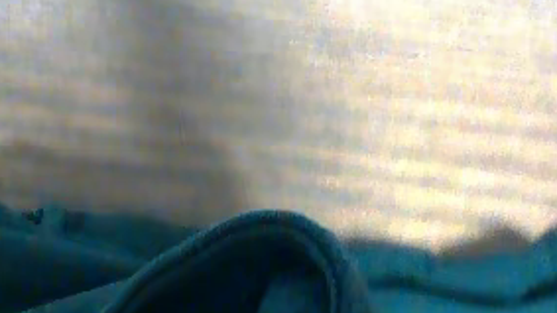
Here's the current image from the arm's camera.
the spot at pixel 367,91 distance from viewpoint (cm) = 25.9
the spot at pixel 174,148 distance to camera (cm) = 23.2
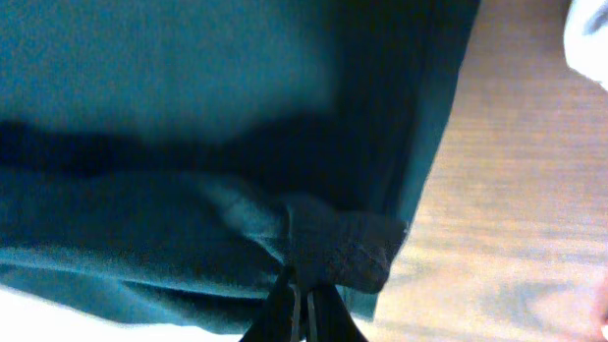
the spot at pixel 248,159 distance from viewpoint (cm) = 14.0
the spot at pixel 246,166 distance to camera (cm) = 14.1
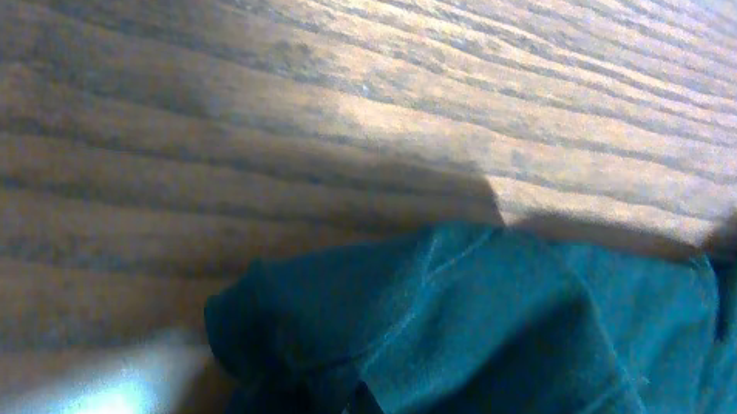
the spot at pixel 247,275 distance from viewpoint (cm) = 10.8
the spot at pixel 723,124 distance to camera (cm) = 24.8
